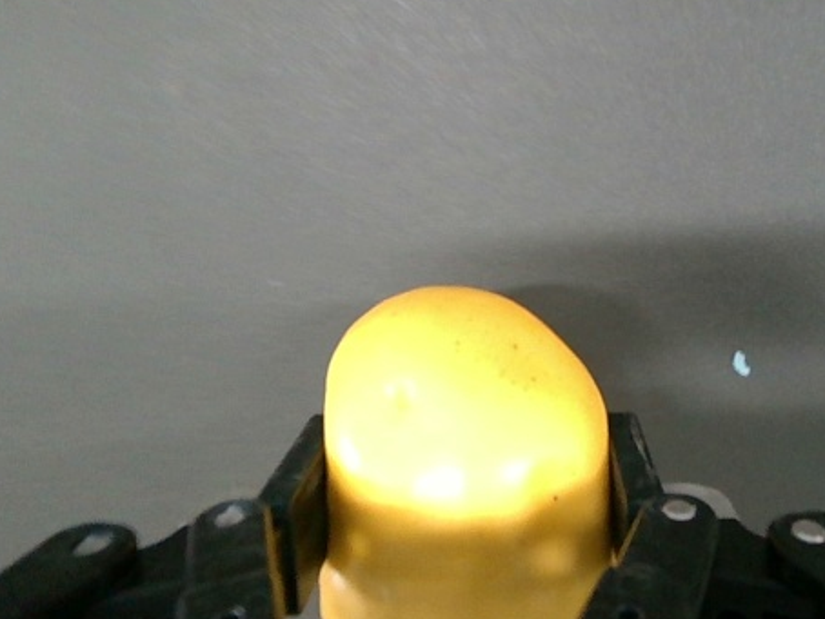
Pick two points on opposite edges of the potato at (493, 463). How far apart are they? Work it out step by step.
Physical size ≈ 5.7 cm
Endpoints: (328, 463), (609, 463)
Apparent size = 609 - 328 = 281 px
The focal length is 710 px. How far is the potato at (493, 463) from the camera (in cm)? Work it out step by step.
Depth = focal length · physical size / apparent size = 710 · 5.7 / 281 = 14.4 cm
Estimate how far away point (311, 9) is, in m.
0.193
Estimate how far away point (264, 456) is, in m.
0.204
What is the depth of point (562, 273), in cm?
19.4
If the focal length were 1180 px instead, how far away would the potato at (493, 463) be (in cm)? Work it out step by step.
Depth = focal length · physical size / apparent size = 1180 · 5.7 / 281 = 23.9 cm
